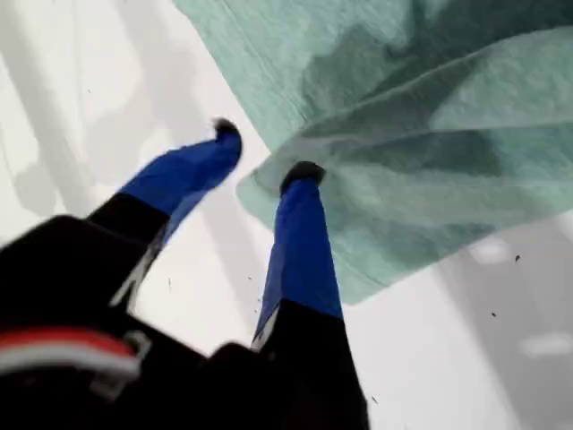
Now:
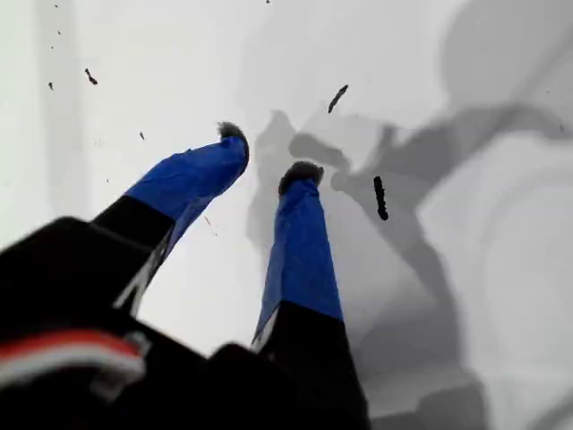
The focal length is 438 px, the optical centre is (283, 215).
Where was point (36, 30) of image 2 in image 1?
[242, 286]
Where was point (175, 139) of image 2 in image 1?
[397, 376]
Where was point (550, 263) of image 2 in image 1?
out of view
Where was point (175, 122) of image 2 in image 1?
[394, 364]
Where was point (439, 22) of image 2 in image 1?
out of view
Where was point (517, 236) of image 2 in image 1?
out of view
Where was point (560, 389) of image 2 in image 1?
out of view
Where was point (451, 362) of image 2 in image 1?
out of view
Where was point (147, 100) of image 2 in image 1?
[362, 345]
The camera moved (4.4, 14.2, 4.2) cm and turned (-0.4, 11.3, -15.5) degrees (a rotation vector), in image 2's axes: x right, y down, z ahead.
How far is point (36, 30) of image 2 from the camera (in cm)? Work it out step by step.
Same point in image 1: (242, 286)
Lens distortion: small
Corrected for the turn = (242, 286) rotated by (0.4, -11.3, 15.5) degrees = (135, 260)
Shift in y = 260 − 30 = 230 px
Pixels from centre = 260 − 215 = 45 px
Depth = (focal length × move down − pixels from centre × move ahead) ÷ shift = (438 × 14.2 − 45 × 4.2) ÷ 230 = (6219.6 − 189) ÷ 230 = 6030.6 ÷ 230 = 26.2 cm
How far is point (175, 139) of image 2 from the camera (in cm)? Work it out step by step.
Same point in image 1: (397, 376)
Lens distortion: small
Corrected for the turn = (397, 376) rotated by (0.4, -11.3, 15.5) degrees = (264, 382)
Shift in y = 382 − 139 = 243 px
Pixels from centre = 382 − 215 = 167 px
Depth = (focal length × move down − pixels from centre × move ahead) ÷ shift = (438 × 14.2 − 167 × 4.2) ÷ 243 = (6219.6 − 701.4) ÷ 243 = 5518.2 ÷ 243 = 22.7 cm
